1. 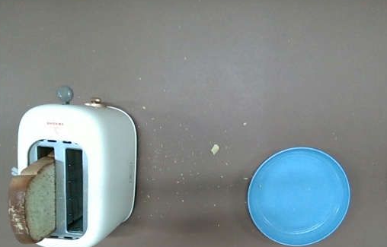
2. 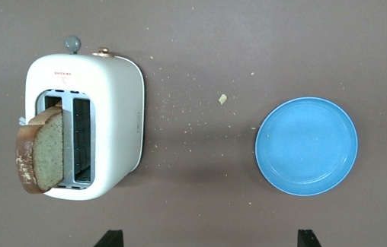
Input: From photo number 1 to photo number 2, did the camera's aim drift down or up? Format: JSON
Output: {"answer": "down"}
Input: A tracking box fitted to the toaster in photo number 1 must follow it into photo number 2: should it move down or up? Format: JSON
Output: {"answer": "up"}
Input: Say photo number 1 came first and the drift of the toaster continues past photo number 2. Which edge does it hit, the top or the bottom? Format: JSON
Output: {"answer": "the top"}
